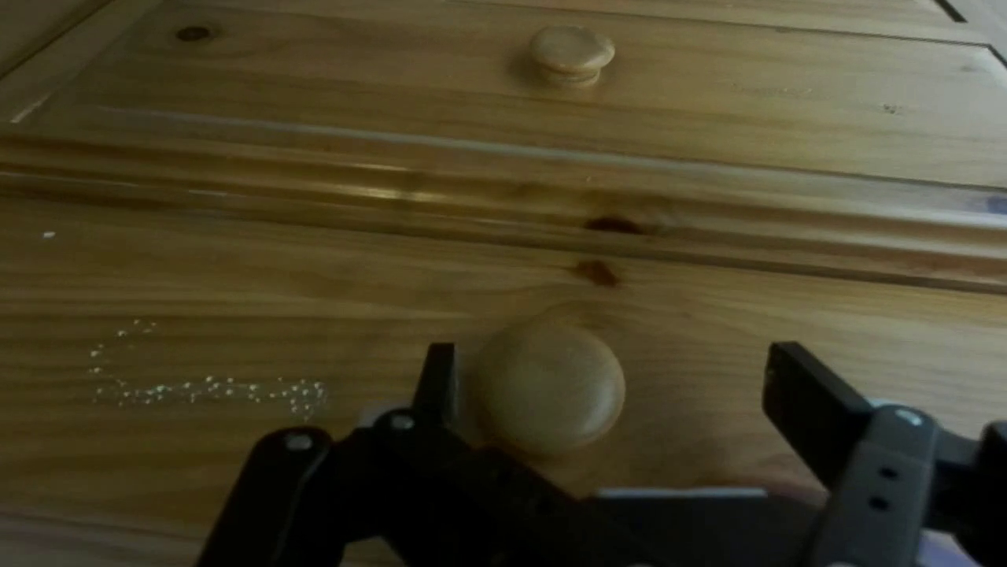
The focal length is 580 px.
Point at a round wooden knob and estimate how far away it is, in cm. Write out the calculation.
Position in the image: (558, 387)
Opposite edges: (477, 419), (614, 354)
Span in pixels = sqrt((614 - 477)^2 + (419 - 354)^2) = 152 px
Actual span ≈ 4.6 cm
Depth = focal length * actual span / span in pixels = 580 * 4.6 / 152 = 17.6 cm
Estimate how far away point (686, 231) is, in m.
0.23
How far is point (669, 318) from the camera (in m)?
0.21
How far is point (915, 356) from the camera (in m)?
0.20
